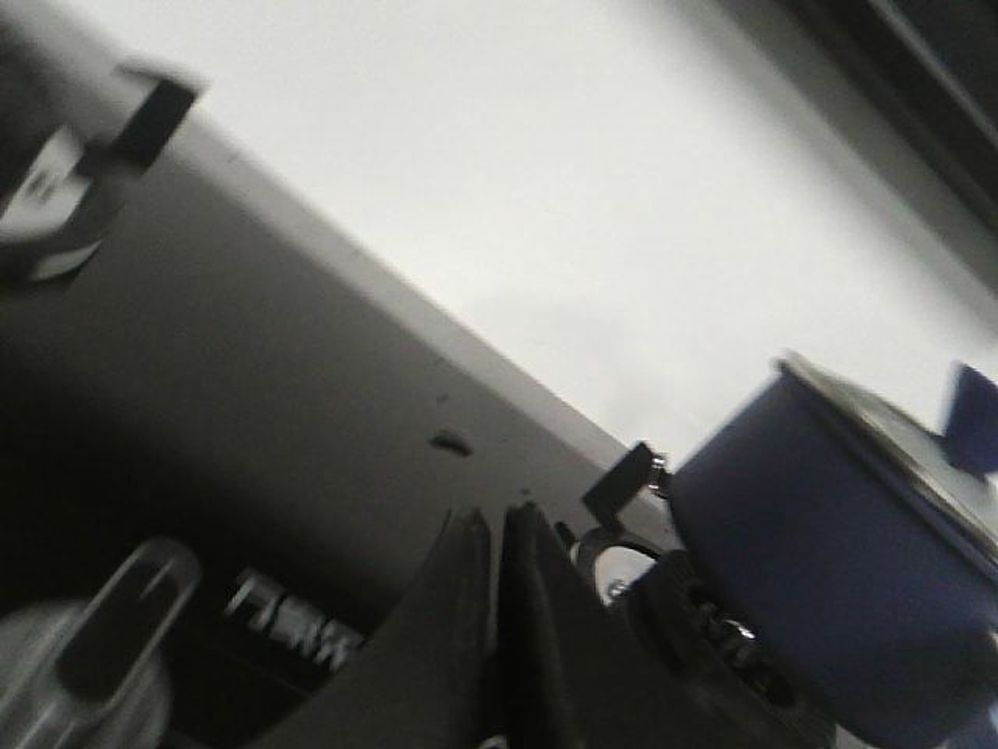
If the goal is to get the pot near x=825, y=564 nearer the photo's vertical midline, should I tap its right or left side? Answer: right
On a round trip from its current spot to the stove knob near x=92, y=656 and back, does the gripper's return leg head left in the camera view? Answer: no
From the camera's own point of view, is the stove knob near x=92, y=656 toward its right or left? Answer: left
